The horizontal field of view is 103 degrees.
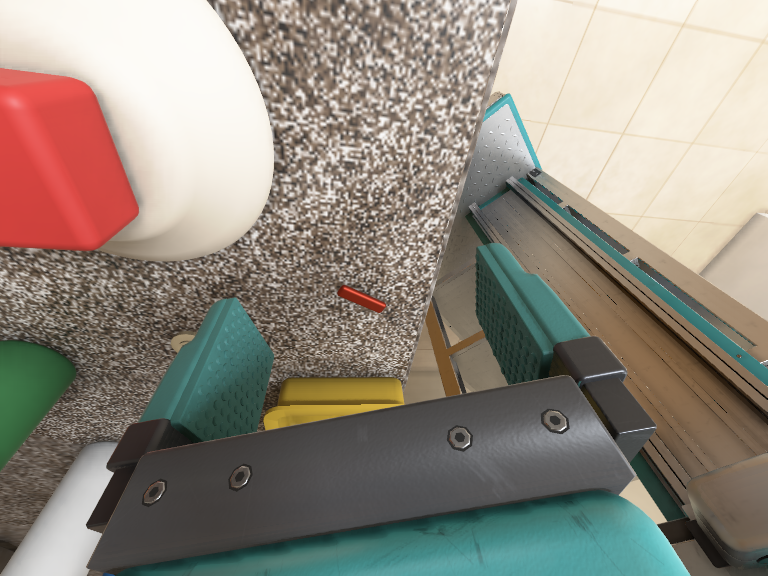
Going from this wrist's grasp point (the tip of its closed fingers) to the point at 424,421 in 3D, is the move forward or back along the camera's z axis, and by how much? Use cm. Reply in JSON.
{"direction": "back", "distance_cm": 6.9}

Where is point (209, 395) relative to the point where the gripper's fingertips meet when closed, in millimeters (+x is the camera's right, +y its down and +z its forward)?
(-45, 25, -37)

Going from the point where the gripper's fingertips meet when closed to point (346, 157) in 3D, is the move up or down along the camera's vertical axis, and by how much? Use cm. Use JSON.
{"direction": "up", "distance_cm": 9.0}

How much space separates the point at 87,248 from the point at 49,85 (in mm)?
58

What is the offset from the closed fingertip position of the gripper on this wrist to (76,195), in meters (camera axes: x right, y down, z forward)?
(-0.109, -0.043, -0.014)

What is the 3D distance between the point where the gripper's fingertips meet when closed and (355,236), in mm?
110

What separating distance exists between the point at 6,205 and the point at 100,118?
0.05m

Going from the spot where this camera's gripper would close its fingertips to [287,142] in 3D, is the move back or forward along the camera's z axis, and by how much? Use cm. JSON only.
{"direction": "forward", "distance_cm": 5.5}

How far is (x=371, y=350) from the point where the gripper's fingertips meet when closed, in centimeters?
19.0

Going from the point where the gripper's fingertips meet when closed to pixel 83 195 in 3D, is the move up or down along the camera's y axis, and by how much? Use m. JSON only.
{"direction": "up", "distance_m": 0.044}

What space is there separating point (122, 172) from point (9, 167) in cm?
3.8

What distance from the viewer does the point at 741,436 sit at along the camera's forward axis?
403 millimetres

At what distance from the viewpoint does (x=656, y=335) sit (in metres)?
0.53

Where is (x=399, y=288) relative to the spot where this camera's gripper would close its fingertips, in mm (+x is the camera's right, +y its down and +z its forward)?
(22, -7, 134)

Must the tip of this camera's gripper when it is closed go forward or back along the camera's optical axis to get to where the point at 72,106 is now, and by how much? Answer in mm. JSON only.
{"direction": "back", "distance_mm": 18}

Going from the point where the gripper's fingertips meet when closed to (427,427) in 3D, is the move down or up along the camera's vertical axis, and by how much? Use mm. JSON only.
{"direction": "down", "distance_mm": 20}

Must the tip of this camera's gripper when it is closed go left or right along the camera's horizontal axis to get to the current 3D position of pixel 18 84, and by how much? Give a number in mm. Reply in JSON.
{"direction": "left", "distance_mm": 110}

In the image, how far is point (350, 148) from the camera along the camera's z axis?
191mm

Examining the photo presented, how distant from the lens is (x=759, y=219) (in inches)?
54.04

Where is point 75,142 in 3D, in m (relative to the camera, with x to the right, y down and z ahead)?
(-0.116, -0.055, 0.115)
